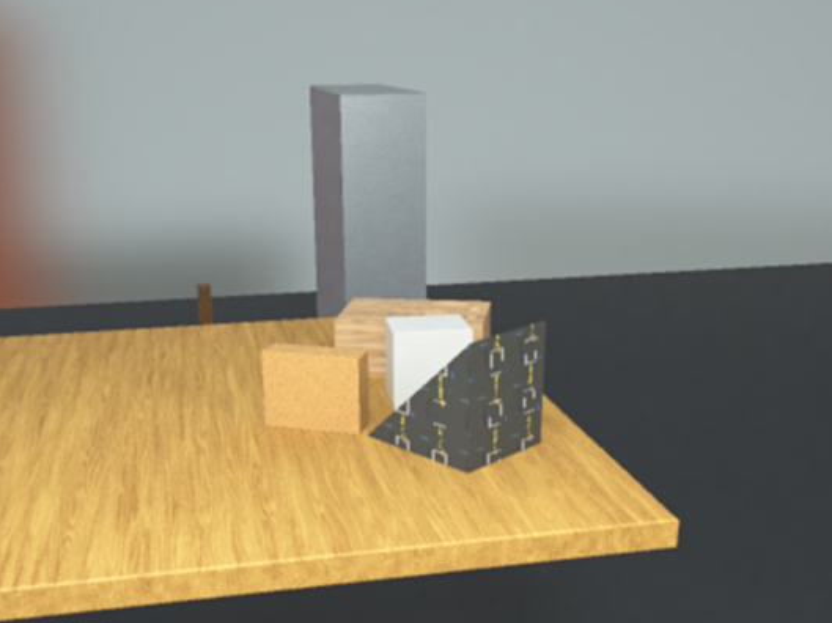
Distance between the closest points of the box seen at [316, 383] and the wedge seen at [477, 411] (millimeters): 8
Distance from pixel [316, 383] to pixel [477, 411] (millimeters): 206
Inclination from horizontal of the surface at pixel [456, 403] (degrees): 90
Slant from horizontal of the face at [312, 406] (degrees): 90
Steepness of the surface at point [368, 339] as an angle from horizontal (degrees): 90
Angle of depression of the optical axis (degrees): 14
